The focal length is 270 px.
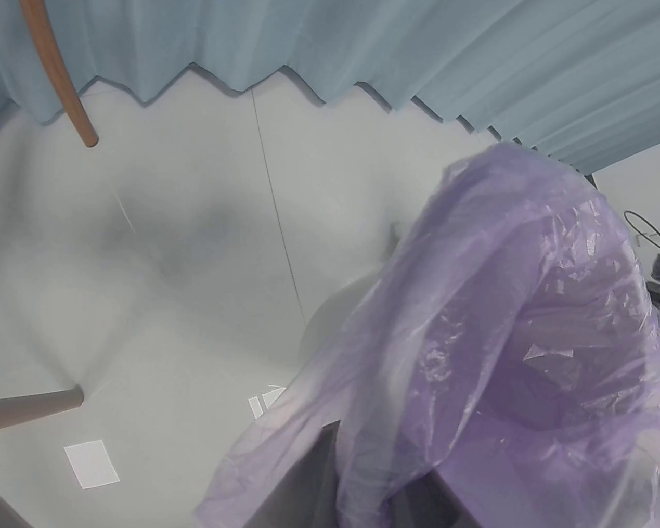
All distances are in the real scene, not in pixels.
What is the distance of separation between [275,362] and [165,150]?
0.413 meters

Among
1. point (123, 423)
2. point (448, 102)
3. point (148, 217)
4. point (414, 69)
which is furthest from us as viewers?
point (448, 102)

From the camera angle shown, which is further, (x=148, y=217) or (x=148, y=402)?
(x=148, y=217)

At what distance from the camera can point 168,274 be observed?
1.272 ft

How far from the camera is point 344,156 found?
0.588 meters

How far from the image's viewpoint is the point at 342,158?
58.5 cm

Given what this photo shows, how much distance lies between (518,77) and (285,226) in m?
0.736

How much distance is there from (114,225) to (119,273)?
8.0cm

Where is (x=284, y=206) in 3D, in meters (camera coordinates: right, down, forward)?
(-0.084, -0.106, 0.498)

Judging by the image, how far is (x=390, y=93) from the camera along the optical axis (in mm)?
610

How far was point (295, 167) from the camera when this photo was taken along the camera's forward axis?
20.77 inches

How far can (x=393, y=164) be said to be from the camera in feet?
2.069

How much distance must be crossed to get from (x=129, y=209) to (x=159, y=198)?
0.052 metres

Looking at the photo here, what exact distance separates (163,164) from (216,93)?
0.197m

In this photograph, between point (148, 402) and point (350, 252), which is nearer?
point (148, 402)

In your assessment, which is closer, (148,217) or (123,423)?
(123,423)

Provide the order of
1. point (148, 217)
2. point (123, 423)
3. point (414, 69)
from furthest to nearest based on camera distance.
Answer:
point (414, 69) > point (148, 217) > point (123, 423)

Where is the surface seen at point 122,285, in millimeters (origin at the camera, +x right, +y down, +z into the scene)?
(-312, 27, 354)

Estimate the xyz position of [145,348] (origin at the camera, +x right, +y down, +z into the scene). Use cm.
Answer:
(-26.7, 11.5, 33.9)

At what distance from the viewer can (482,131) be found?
2.542 ft

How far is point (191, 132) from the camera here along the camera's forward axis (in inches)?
17.96

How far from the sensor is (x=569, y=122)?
2.433ft

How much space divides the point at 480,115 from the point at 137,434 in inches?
43.56
